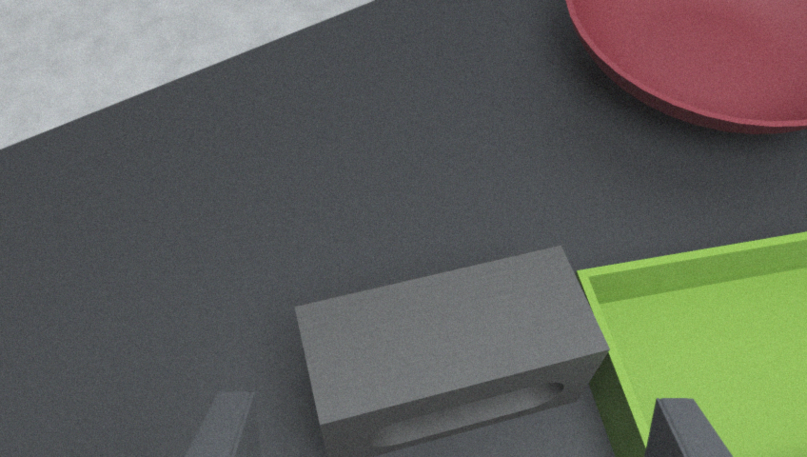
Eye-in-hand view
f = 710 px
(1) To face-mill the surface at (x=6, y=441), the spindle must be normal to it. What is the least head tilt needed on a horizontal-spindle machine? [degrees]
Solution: 90°
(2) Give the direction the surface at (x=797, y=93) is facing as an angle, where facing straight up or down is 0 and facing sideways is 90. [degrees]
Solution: 25°
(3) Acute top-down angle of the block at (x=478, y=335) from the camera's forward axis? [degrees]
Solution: 73°
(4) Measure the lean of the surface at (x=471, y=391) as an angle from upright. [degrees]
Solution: 0°
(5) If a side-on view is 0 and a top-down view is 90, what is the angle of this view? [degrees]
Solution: 56°
